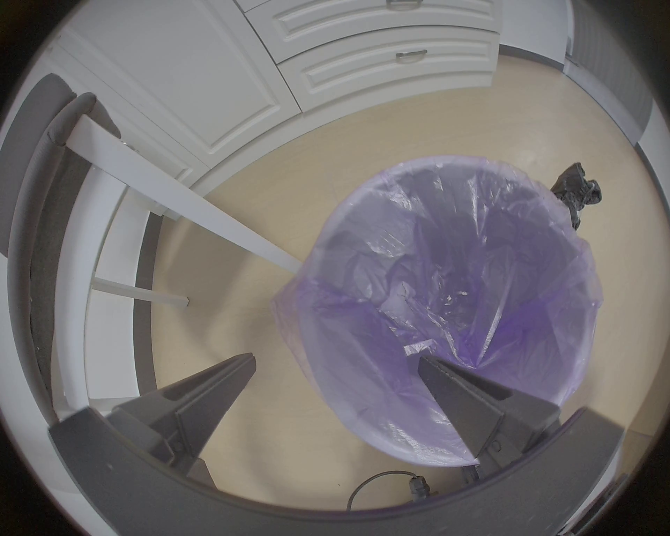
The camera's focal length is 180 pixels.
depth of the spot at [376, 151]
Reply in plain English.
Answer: From the look of it, the spot at [376, 151] is 441 mm from the camera.
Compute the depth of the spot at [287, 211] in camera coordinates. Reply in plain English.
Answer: In this image, the depth of the spot at [287, 211] is roughly 478 mm.
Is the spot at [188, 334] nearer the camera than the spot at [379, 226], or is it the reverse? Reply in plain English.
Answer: In the depth comparison of the spot at [188, 334] and the spot at [379, 226], the closer one is the spot at [379, 226].
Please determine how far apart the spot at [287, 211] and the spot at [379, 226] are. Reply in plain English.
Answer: The spot at [379, 226] lies at a distance from the spot at [287, 211] of about 392 mm.
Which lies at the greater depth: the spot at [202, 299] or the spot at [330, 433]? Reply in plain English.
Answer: Of the spot at [202, 299] and the spot at [330, 433], the one with the larger depth is the spot at [202, 299].
